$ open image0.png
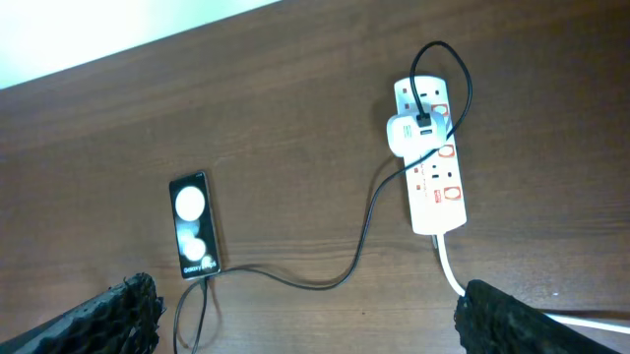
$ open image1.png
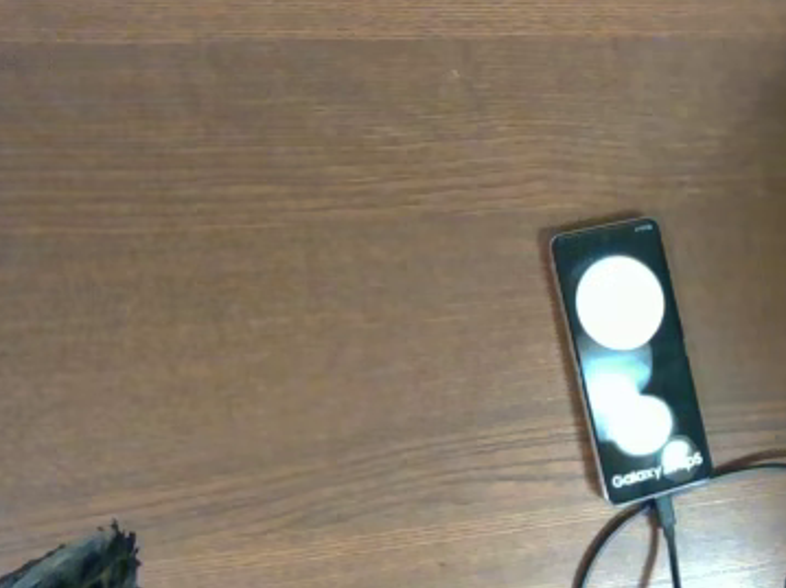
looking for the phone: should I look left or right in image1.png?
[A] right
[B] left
A
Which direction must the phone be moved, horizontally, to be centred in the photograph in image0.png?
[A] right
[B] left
A
